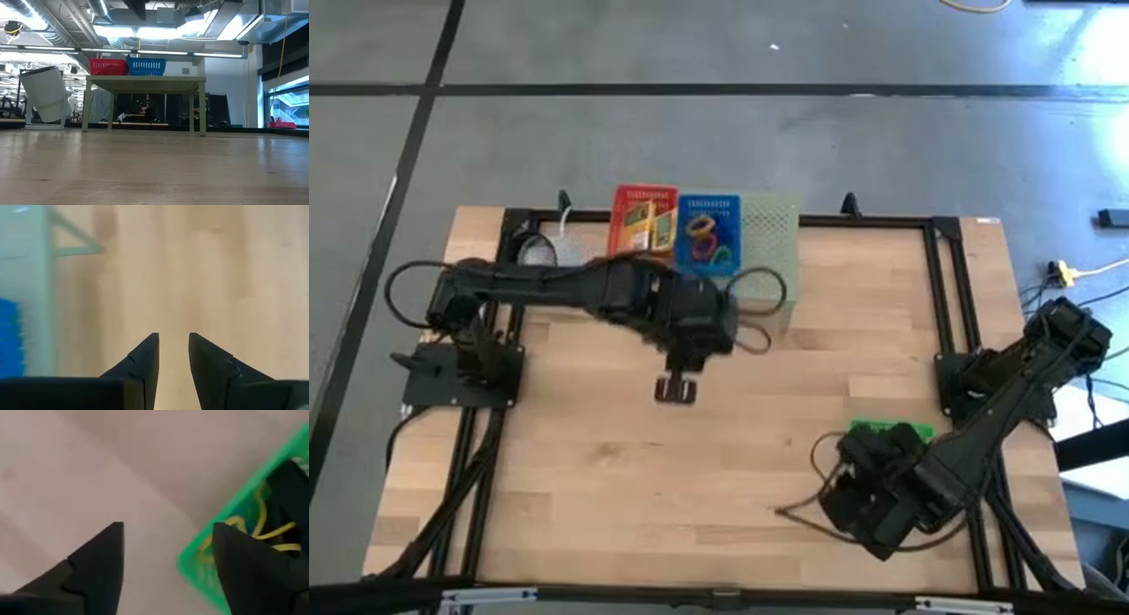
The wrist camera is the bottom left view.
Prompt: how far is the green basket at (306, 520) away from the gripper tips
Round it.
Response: 4 in.

